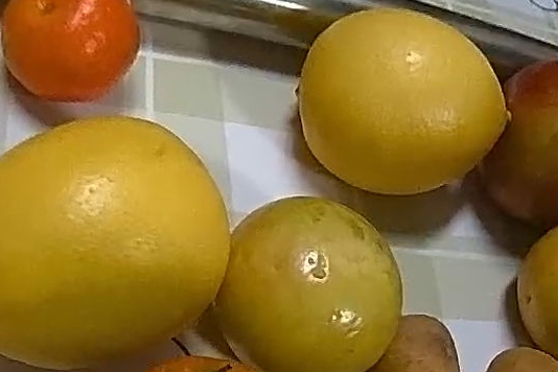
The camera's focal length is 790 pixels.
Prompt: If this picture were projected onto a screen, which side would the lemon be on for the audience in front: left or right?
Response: right

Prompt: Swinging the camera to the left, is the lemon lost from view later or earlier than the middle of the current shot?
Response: earlier

